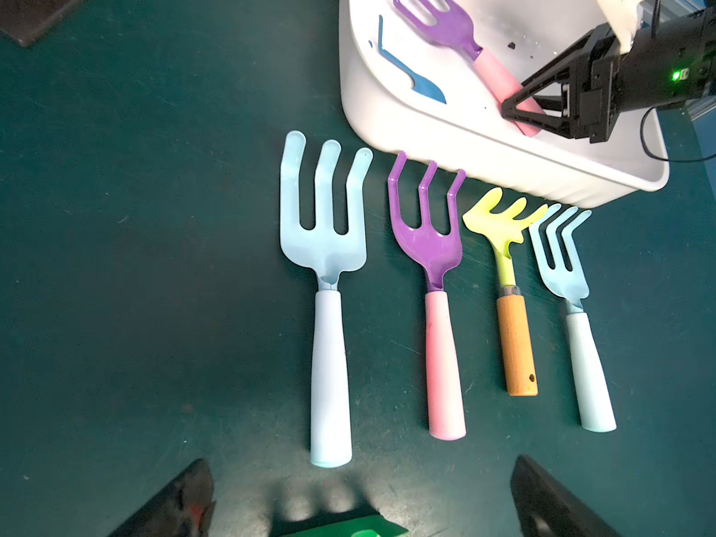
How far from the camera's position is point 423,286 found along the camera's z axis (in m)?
0.245

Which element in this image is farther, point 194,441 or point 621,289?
point 621,289

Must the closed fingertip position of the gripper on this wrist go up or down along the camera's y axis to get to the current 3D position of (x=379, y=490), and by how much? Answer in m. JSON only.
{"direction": "down", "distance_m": 0.083}

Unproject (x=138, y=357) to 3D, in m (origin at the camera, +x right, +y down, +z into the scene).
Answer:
(-0.122, 0.047, 0.168)

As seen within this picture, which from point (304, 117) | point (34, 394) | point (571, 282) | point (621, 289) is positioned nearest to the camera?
point (34, 394)

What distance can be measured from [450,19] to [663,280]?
15.51 inches

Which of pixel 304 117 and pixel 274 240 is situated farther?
pixel 304 117

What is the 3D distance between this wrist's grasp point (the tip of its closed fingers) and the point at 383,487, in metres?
0.131

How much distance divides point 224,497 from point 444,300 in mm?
182

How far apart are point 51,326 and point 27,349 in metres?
0.013

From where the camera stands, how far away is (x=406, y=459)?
0.204m

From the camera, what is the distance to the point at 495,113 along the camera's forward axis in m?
0.329

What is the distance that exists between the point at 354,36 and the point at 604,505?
405 mm

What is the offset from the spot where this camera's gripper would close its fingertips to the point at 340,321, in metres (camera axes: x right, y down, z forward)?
(-0.013, -0.022, 0.105)

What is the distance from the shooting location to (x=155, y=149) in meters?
0.201

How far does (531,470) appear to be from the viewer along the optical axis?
0.263ft

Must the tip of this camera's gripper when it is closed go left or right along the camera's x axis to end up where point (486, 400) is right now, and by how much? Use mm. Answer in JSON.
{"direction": "right", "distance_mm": 103}

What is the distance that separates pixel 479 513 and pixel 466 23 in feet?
1.433

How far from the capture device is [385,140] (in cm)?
24.2

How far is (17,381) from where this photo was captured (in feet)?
0.489

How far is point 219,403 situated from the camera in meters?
0.175

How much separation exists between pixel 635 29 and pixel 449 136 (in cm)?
16.5

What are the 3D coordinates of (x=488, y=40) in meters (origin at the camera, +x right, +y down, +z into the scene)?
(0.150, -0.243, 0.354)

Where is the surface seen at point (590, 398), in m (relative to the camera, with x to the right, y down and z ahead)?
(0.211, 0.110, 0.262)

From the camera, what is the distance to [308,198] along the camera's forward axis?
9.06 inches

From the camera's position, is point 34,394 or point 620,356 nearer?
point 34,394

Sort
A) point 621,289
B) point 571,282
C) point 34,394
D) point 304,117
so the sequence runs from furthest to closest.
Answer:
point 621,289, point 571,282, point 304,117, point 34,394
